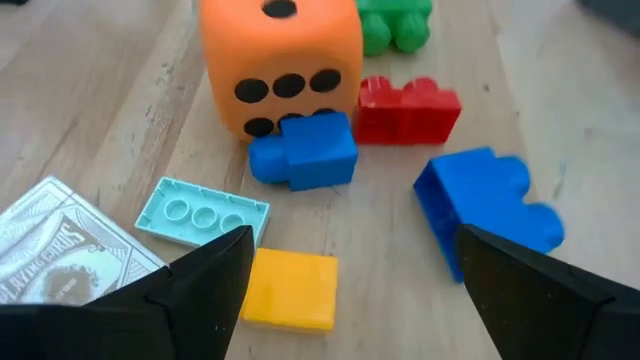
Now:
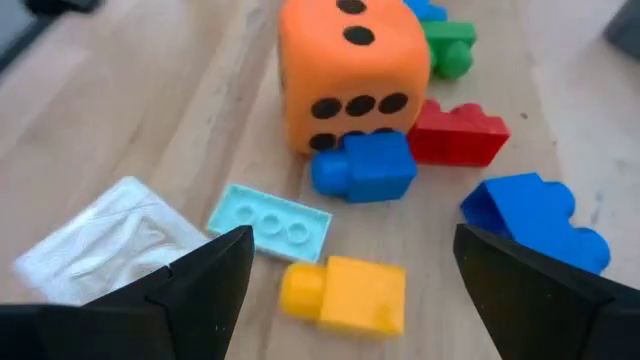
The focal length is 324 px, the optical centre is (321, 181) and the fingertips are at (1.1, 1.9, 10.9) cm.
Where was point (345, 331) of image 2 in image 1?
[278, 327]
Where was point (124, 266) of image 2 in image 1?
[39, 273]
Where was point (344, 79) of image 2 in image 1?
[265, 57]
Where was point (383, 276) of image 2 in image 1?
[315, 267]
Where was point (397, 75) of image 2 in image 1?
[324, 49]
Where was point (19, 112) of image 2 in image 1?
out of view
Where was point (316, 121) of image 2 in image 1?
[245, 105]
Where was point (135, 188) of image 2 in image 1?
[57, 188]
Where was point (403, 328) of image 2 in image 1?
[334, 321]
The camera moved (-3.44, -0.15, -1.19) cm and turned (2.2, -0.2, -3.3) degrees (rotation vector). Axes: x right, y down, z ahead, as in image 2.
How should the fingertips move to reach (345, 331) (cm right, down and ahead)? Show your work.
In image 1: (278, 327)
Lens distortion: small
Corrected for the turn = (278, 327) rotated by (-2.2, 0.2, 3.3) degrees = (270, 339)
Shift in x = 270 - 345 = -75 px
Pixels from centre = 270 - 321 = -51 px
Depth = (focal length * move right - pixels from centre * move ahead) / shift = (324 * (-3.44) - (-51) * (-1.19)) / (-75) = (-1114.56 - 60.69) / (-75) = -1175.25 / (-75) = 15.7 cm
Right of the camera = (x - centre x) * depth / focal length = (345 - 321) * 15.7 / 324 = 1.2 cm
Down from the camera = (y - centre y) * depth / focal length = (331 - 181) * 15.7 / 324 = 7.3 cm
Offset = (right, down, depth) - fingertips = (1.2, 7.3, 15.7) - (1.1, 1.9, 10.9) = (0.1, 5.4, 4.8) cm
Between the fingers? no
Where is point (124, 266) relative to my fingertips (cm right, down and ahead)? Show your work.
In image 1: (39, 273)
Lens distortion: small
Corrected for the turn = (39, 273) rotated by (-2.2, 0.2, 3.3) degrees = (33, 270)
Shift in x = 33 - 124 = -91 px
Pixels from centre = 33 - 321 = -288 px
Depth = (focal length * move right - pixels from centre * move ahead) / shift = (324 * (-3.44) - (-288) * (-1.19)) / (-91) = (-1114.56 - 342.72) / (-91) = -1457.28 / (-91) = 16.0 cm
Right of the camera = (x - centre x) * depth / focal length = (124 - 321) * 16.0 / 324 = -9.7 cm
Down from the camera = (y - centre y) * depth / focal length = (266 - 181) * 16.0 / 324 = 4.2 cm
Offset = (right, down, depth) - fingertips = (-9.7, 4.2, 16.0) - (1.1, 1.9, 10.9) = (-10.8, 2.3, 5.1) cm
Between the fingers? no
